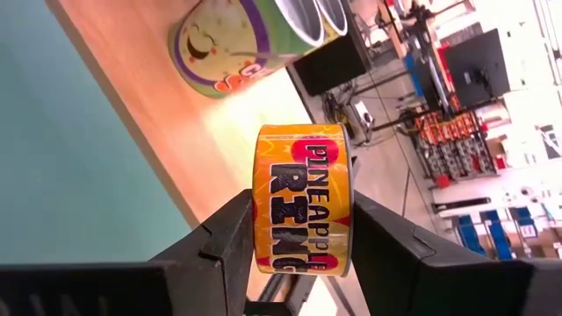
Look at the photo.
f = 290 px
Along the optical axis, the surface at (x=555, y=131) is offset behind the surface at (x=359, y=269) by 394 cm.
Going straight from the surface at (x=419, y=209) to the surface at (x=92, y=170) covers 478 cm.
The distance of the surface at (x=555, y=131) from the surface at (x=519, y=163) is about 61 cm.
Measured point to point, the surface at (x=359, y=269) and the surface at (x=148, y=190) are 28 cm apart.
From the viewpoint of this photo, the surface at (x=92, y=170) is 28 cm away.
